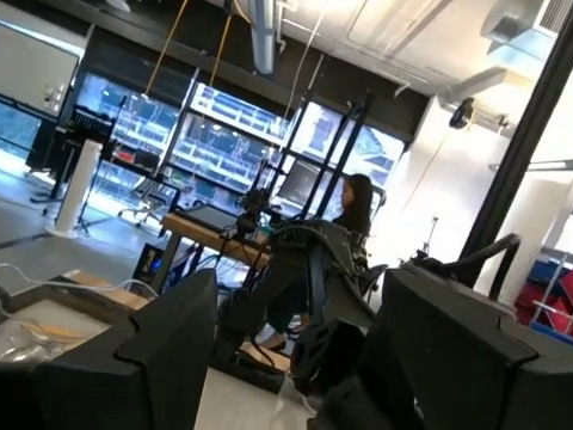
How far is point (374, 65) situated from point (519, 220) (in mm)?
2282

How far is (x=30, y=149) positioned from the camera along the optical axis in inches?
168.33

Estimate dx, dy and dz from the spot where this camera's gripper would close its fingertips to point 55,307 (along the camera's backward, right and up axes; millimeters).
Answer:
(-573, -430, -150)

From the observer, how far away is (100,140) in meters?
3.49

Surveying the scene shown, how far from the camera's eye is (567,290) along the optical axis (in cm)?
380.5

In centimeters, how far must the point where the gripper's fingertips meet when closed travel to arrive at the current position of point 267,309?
58.8

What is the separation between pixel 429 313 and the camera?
0.08 meters

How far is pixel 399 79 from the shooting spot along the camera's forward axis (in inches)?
179.20

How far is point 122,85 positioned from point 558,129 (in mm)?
4598

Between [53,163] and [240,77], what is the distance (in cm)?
234.6

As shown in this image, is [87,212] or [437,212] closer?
[87,212]

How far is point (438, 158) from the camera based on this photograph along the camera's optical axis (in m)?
4.48

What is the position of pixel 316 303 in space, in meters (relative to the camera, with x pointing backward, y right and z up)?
(-0.361, 0.028, -0.083)

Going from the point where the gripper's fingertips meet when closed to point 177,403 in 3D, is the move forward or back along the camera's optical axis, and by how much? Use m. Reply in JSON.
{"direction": "back", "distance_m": 0.038}

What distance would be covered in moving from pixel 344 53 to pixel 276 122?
43.92 inches

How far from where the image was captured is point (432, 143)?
4512mm

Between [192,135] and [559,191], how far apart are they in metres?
3.91

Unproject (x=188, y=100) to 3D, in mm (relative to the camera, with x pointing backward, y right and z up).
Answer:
(-4547, -1179, 1356)

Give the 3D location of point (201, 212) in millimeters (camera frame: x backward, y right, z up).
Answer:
(-2323, -522, 18)

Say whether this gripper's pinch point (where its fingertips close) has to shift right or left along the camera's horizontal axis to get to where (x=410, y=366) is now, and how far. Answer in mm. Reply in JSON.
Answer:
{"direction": "right", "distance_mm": 25}

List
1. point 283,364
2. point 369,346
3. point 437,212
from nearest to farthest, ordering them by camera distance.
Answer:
point 369,346 → point 283,364 → point 437,212

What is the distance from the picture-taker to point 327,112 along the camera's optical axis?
472.2 centimetres

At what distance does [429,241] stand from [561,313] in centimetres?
135.0

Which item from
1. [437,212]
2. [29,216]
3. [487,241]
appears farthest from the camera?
[437,212]

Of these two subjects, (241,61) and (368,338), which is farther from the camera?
(241,61)

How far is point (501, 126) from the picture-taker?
4369 millimetres

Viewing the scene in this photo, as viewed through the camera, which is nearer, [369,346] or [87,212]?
[369,346]
